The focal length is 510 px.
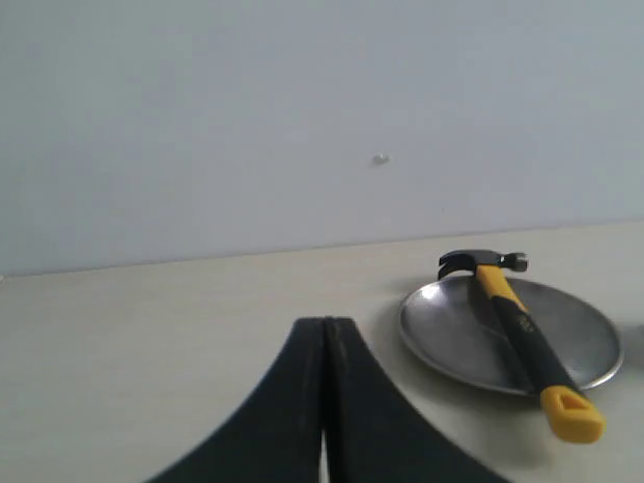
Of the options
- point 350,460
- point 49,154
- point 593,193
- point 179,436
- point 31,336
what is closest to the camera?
point 350,460

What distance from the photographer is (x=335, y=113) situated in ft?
2.08

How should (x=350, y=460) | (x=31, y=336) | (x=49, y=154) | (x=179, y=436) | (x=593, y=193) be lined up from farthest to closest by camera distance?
(x=593, y=193)
(x=49, y=154)
(x=31, y=336)
(x=179, y=436)
(x=350, y=460)

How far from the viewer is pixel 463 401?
432mm

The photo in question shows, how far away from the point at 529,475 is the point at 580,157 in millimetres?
484

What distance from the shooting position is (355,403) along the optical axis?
3.19 inches

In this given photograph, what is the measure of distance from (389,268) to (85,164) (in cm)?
40.0

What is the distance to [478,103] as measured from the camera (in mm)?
648

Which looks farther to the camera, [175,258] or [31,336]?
[175,258]

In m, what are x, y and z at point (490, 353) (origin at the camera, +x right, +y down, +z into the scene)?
(0.157, 0.104, 0.483)

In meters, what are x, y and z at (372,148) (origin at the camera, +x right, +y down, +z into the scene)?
(0.066, -0.121, 0.660)

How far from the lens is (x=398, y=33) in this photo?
1.959 ft

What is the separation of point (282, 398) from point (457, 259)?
542 mm

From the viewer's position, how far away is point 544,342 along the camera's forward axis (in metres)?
0.43

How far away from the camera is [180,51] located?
1.901 ft

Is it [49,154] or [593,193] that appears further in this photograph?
[593,193]

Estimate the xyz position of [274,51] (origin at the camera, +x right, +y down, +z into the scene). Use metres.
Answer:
(-0.056, -0.223, 0.591)

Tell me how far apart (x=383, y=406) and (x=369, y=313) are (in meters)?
0.49

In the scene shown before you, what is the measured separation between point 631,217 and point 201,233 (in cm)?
62.0

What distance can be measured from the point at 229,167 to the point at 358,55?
0.693 feet

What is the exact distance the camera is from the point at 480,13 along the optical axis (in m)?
0.60

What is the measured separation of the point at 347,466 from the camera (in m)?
0.07

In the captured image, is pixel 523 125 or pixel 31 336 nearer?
pixel 31 336
